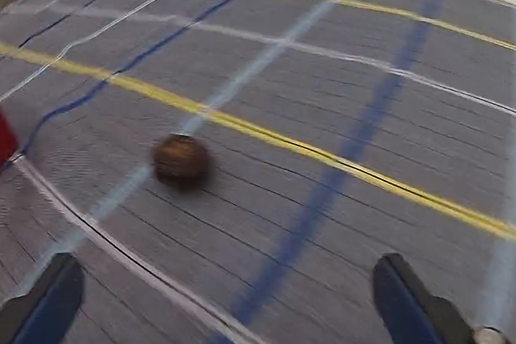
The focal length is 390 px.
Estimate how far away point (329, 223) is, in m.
0.19
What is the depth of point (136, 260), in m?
0.19
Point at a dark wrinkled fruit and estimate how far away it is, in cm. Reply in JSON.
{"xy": [182, 164], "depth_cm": 20.5}
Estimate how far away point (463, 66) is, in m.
0.27
